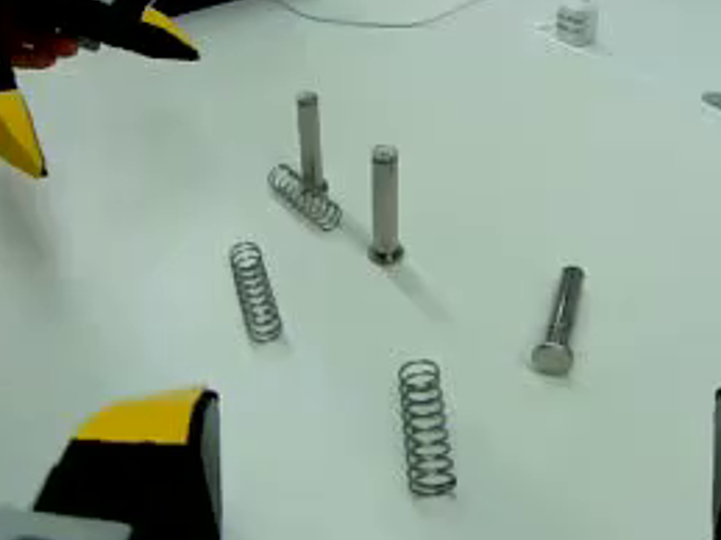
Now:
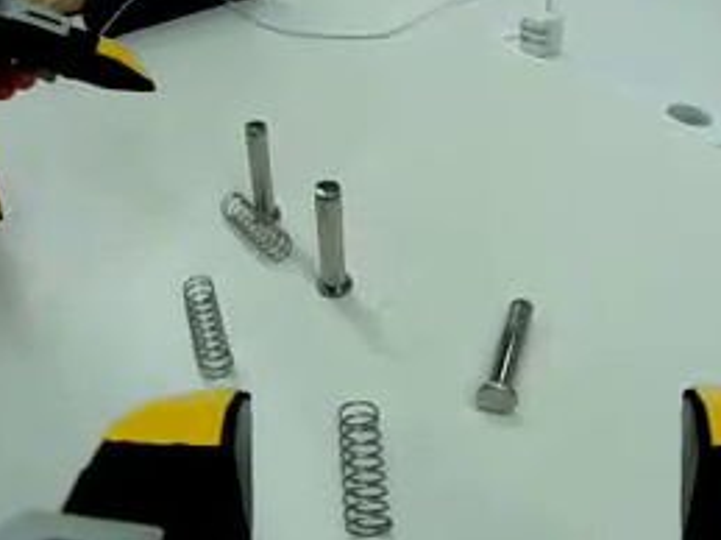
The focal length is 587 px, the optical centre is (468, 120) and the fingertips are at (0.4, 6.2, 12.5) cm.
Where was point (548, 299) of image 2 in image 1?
[594, 269]
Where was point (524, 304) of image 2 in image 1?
[576, 271]
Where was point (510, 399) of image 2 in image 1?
[567, 359]
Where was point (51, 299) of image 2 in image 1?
[89, 262]
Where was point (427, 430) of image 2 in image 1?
[483, 391]
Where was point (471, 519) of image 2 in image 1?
[529, 479]
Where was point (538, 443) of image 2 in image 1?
[590, 407]
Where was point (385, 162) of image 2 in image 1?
[430, 140]
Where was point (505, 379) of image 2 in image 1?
[561, 341]
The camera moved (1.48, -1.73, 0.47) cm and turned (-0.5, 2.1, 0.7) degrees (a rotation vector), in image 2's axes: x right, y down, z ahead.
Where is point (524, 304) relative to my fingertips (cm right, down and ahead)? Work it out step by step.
Match in image 1: (576, 271)
Lens distortion: small
Corrected for the turn = (576, 271) rotated by (0.5, -2.1, -0.7) degrees = (555, 263)
Parallax in y = 263 - 304 = -41 px
Pixels from centre = 263 - 120 = 143 px
Depth = (focal length · move down - pixels from centre · move ahead) / parallax = (587 · (-1.73) - 143 · 0.47) / (-41) = (-1015.51 - 67.21) / (-41) = -1082.72 / (-41) = 26.4 cm
Right of the camera ≈ 2.6 cm
Down from the camera ≈ 8.6 cm
From the fingertips = (right, down, depth) - fingertips = (2.6, 8.6, 26.4) - (0.4, 6.2, 12.5) = (2.2, 2.4, 13.9) cm
Would closing now pinch that exact spot? no
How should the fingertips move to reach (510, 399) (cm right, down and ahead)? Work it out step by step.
Match in image 1: (567, 359)
Lens distortion: too large to triangulate
Estimated depth ≈ 20.9 cm
Right of the camera ≈ 1.6 cm
Down from the camera ≈ 10.8 cm
From the fingertips = (right, down, depth) - fingertips = (1.6, 10.8, 20.9) - (0.4, 6.2, 12.5) = (1.2, 4.6, 8.4) cm
Would closing now pinch that exact spot? no
